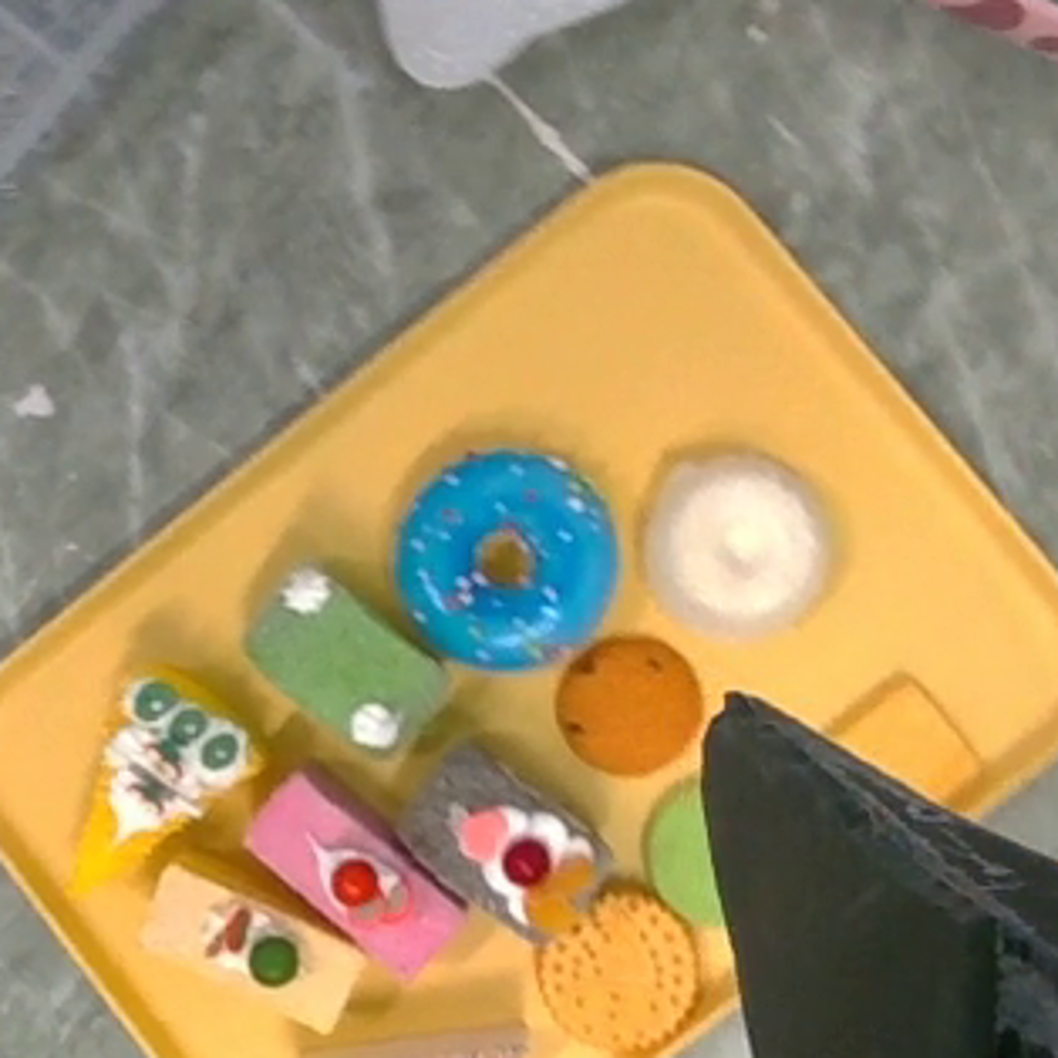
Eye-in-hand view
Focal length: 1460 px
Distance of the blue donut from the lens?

446 millimetres

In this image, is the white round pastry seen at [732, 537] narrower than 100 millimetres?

yes

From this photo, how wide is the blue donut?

65 millimetres

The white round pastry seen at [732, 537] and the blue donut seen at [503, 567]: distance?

69 millimetres

